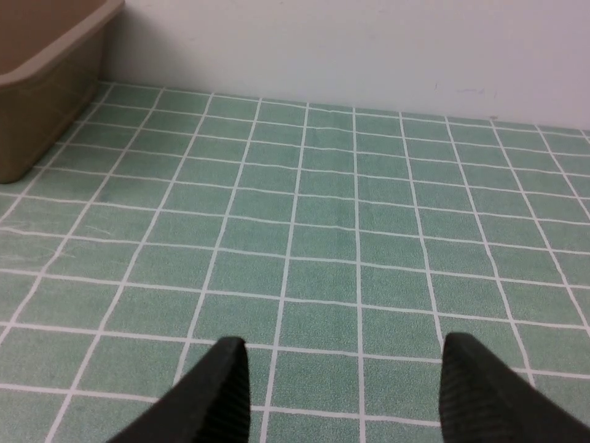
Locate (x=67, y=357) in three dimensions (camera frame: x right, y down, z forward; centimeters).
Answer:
(-11.8, 7.1, 29.7)

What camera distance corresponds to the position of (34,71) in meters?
0.37

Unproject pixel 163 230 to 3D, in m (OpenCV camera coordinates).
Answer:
(-0.090, 0.006, 0.389)

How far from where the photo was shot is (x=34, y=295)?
0.33 m

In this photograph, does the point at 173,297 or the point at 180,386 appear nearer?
the point at 180,386

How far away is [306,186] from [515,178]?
0.619 feet

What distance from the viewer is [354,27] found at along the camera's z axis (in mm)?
534

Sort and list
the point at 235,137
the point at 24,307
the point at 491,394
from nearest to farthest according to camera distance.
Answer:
1. the point at 491,394
2. the point at 24,307
3. the point at 235,137

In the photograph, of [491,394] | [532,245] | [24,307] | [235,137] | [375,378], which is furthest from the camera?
[235,137]

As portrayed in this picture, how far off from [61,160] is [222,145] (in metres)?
0.13

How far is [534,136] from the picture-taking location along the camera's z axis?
557mm

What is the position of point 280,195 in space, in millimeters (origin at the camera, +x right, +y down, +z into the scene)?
(-11, -20, 435)

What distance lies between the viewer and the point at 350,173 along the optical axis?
0.47 m

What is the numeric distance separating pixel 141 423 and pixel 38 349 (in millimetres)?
246

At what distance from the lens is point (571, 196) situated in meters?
0.47

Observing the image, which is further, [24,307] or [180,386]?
[24,307]

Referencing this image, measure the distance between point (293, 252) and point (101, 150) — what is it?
0.20 m

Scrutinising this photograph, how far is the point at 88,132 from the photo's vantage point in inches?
19.43

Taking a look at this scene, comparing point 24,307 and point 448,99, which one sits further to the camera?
point 448,99

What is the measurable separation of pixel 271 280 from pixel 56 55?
21.1cm

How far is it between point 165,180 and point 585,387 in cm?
32.2

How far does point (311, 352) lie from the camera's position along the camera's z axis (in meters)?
0.31

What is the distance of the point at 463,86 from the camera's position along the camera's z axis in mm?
561
